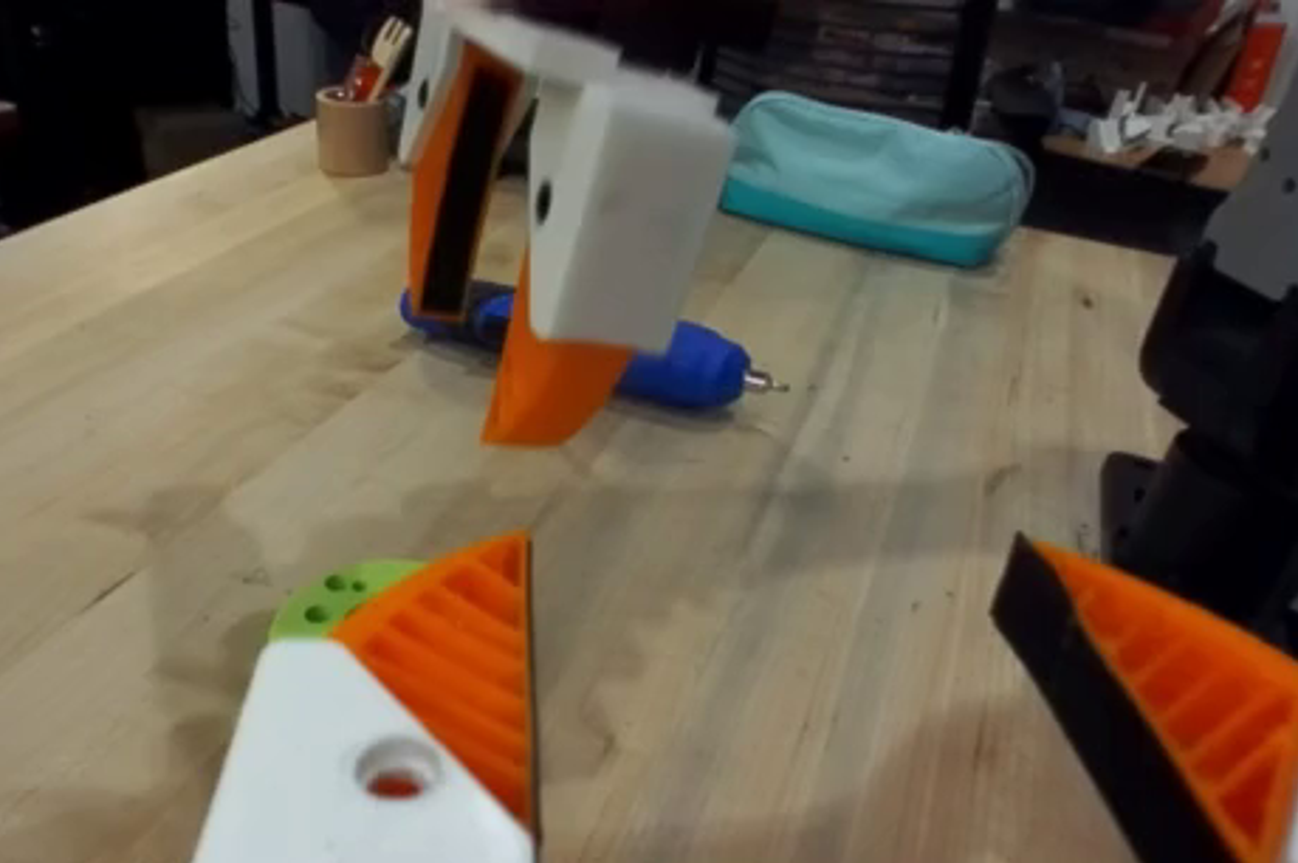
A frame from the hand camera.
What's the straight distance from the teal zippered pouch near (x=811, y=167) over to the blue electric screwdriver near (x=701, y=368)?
13.5 inches
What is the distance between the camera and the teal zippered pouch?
31.8 inches
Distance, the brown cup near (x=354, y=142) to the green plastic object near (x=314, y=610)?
22.7 inches
